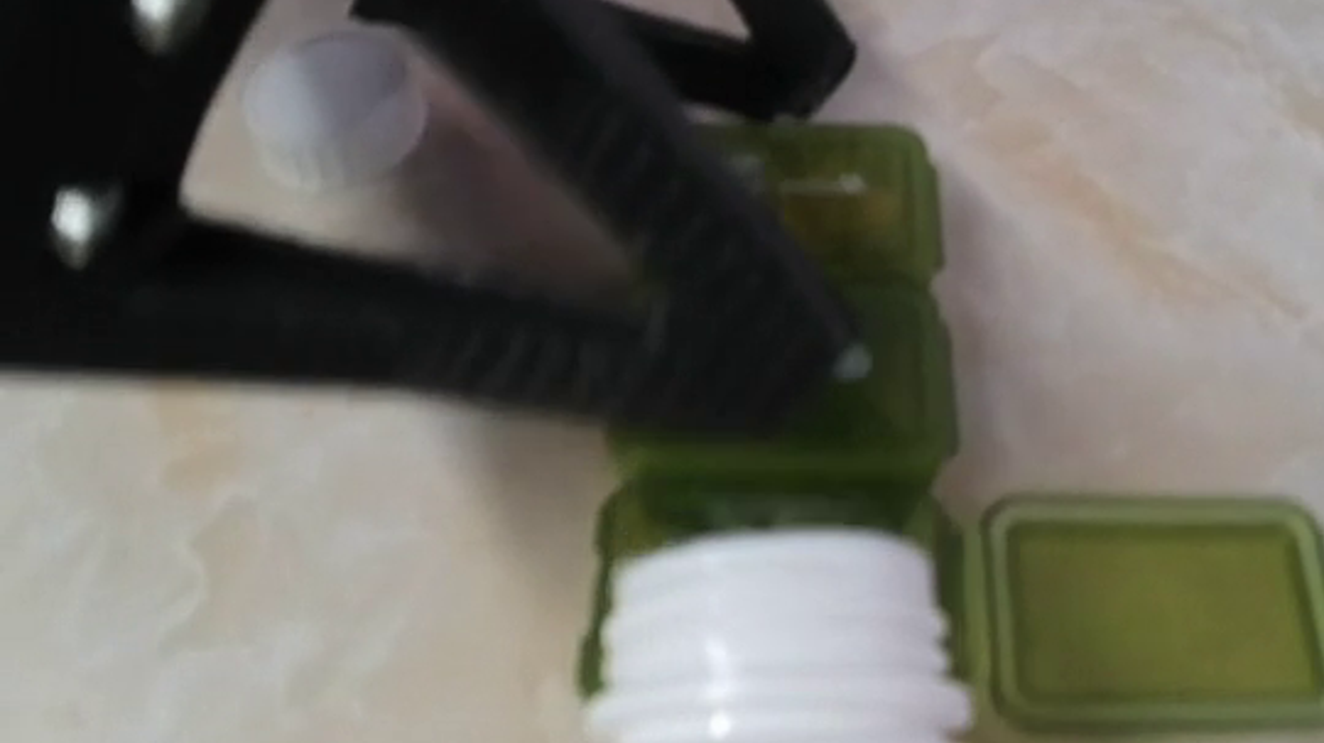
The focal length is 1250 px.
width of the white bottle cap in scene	30mm
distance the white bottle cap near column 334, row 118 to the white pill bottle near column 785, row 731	151mm
